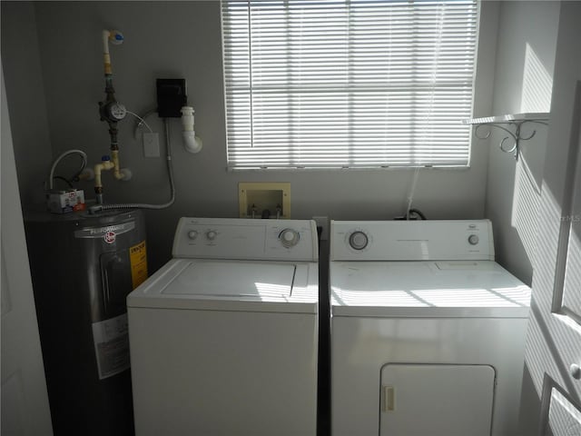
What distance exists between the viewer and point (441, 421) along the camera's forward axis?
138 cm

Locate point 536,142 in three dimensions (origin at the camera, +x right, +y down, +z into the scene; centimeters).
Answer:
(97, -30, 153)

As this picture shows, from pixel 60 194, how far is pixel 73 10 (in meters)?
1.02

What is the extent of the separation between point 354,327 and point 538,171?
0.96 meters

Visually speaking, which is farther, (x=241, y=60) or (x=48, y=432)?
(x=241, y=60)

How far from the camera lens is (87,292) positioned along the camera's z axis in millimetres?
1533

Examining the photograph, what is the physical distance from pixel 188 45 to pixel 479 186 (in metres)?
1.64

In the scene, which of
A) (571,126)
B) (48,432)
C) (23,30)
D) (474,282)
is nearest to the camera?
(571,126)

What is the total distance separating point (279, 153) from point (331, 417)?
49.6 inches

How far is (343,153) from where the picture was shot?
6.63 feet

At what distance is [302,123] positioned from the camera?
201 centimetres

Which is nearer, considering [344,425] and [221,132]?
[344,425]

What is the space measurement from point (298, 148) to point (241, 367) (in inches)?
44.5

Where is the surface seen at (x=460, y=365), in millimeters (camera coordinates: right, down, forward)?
(589, 510, 1341)

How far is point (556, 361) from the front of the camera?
3.45 ft

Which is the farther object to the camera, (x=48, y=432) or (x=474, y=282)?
(x=474, y=282)

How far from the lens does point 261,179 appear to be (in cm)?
206

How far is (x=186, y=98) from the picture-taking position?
1961mm

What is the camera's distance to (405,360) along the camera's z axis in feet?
4.42

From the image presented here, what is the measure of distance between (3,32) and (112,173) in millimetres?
769

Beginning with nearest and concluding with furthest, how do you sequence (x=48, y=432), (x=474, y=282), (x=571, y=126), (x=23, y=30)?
1. (x=571, y=126)
2. (x=48, y=432)
3. (x=474, y=282)
4. (x=23, y=30)

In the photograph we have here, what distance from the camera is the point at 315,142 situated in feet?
6.62

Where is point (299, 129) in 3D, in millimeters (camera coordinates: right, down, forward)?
(45, -460, 2014)
